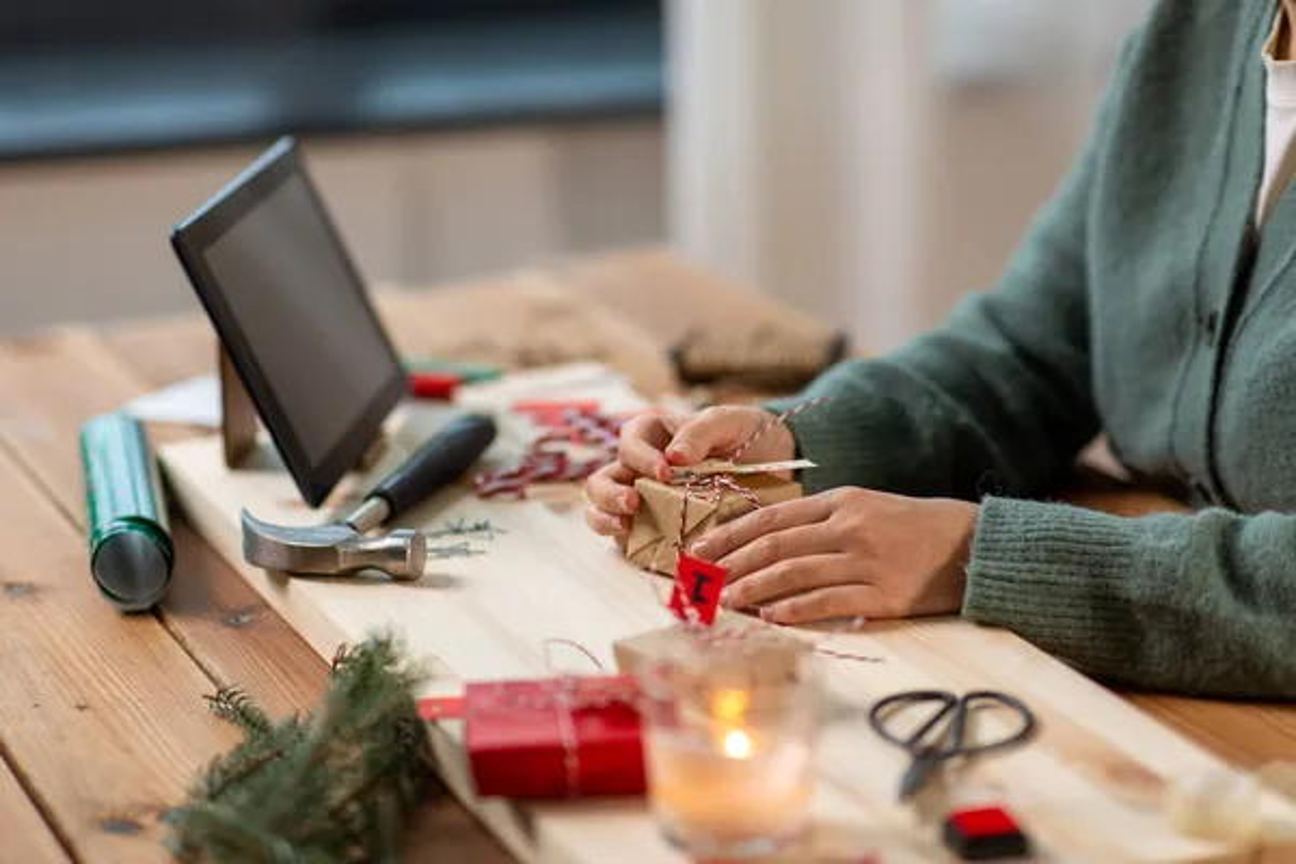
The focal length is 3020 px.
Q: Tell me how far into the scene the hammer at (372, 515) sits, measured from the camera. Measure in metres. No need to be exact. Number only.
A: 2.00
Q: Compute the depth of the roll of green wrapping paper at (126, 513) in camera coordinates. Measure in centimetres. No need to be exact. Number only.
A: 202
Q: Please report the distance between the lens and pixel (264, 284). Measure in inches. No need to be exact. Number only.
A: 83
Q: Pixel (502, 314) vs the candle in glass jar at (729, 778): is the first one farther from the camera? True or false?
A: True.
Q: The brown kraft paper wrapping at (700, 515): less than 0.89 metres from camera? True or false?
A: False.
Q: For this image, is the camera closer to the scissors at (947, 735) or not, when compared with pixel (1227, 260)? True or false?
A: True.
